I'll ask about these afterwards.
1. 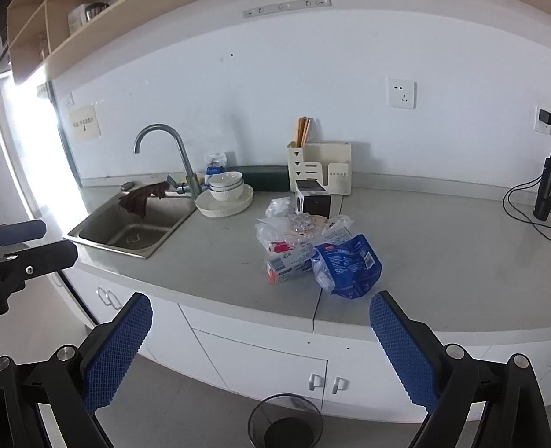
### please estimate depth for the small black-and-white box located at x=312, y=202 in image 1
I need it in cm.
71.1 cm

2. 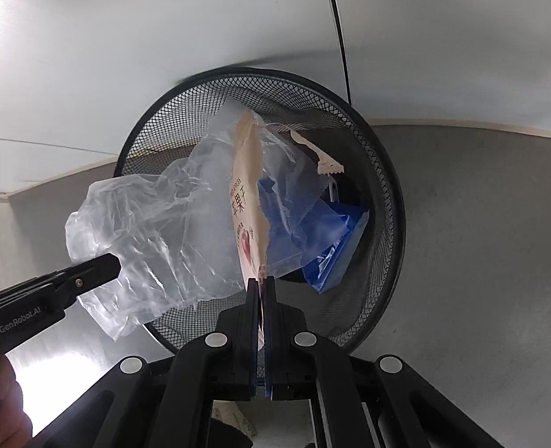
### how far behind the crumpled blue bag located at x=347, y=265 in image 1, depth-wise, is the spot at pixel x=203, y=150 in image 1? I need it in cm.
56.0 cm

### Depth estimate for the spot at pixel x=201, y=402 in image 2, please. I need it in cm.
5.3 cm

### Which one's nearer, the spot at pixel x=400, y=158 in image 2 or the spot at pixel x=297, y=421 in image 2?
the spot at pixel x=400, y=158 in image 2

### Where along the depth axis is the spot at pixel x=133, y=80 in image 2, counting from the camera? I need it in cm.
17.0 cm

